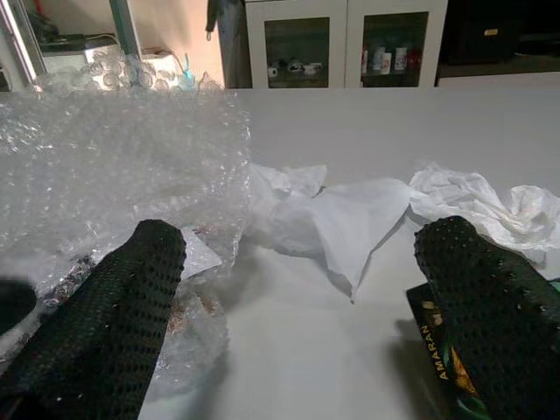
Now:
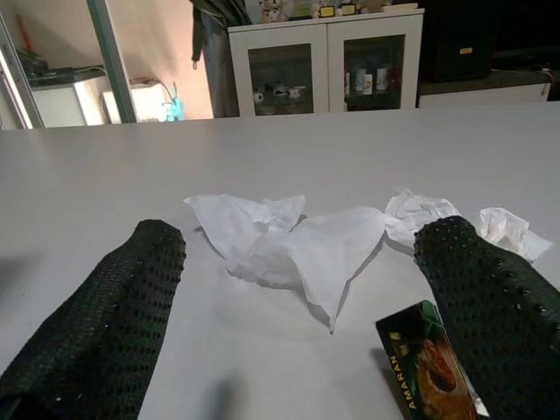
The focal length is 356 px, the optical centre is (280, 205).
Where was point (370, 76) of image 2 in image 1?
[389, 55]
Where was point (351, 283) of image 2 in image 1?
[373, 254]
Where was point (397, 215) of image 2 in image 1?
[423, 189]
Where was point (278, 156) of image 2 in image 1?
[295, 127]
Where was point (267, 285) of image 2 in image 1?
[285, 252]
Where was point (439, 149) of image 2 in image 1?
[463, 128]
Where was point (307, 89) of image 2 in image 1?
[323, 66]
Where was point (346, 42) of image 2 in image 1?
[366, 18]
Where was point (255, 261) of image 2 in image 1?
[274, 226]
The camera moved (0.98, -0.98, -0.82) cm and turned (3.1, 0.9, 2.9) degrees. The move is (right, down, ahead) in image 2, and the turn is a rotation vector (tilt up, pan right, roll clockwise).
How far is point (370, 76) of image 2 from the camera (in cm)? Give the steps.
Match in image 1: (389, 55)
Lens distortion: small
Corrected for the turn = (389, 55) rotated by (-3.1, -0.9, -2.9) degrees = (374, 73)
Parallax in x = 374 - 370 = 4 px, too small to triangulate
Depth: about 124.8 cm
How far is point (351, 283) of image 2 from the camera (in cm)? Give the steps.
Match in image 1: (373, 254)
Lens distortion: small
Corrected for the turn = (373, 254) rotated by (-3.1, -0.9, -2.9) degrees = (371, 269)
Parallax in x = 371 - 351 = 20 px
Pixels from centre = 371 - 280 = 91 px
Depth = (focal length * move right - pixels from centre * move ahead) / parallax = (356 * 0.98 - 91 * (-0.82)) / 20 = (348.88 - (-74.62)) / 20 = 423.5 / 20 = 21.2 cm
